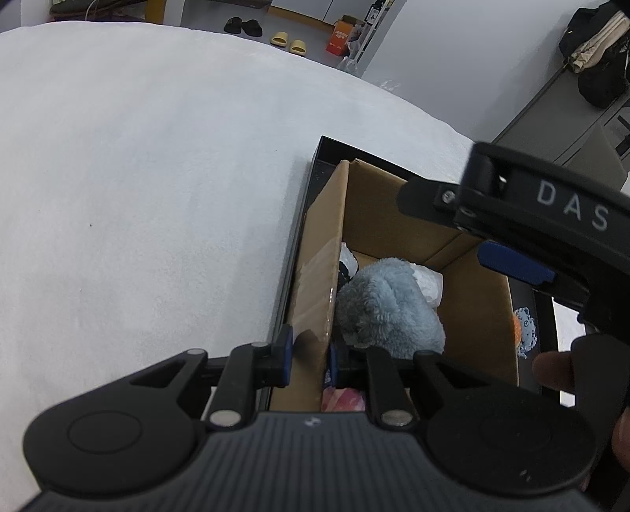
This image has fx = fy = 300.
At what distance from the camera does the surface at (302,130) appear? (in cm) Depth: 35.1 centimetres.
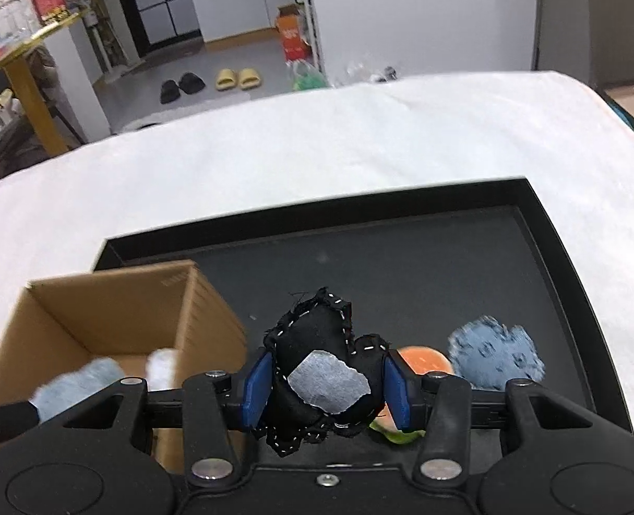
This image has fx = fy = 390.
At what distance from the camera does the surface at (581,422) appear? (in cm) Depth: 6.9 centimetres.
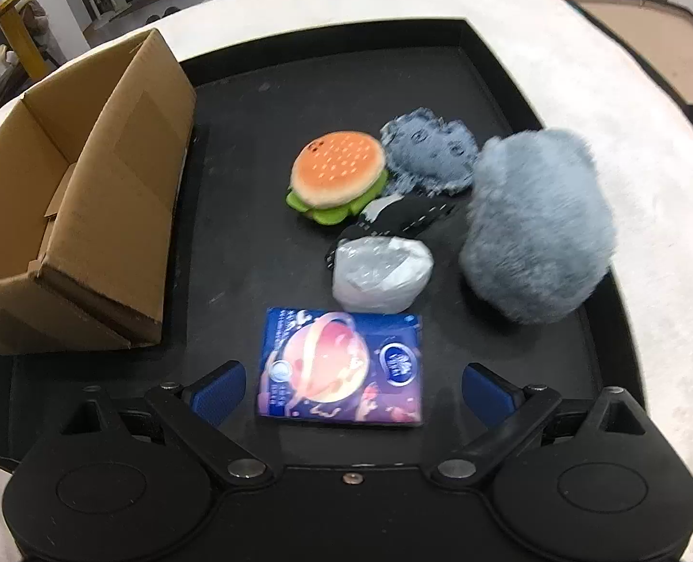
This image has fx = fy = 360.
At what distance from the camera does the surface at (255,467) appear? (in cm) Depth: 6.2 centimetres.
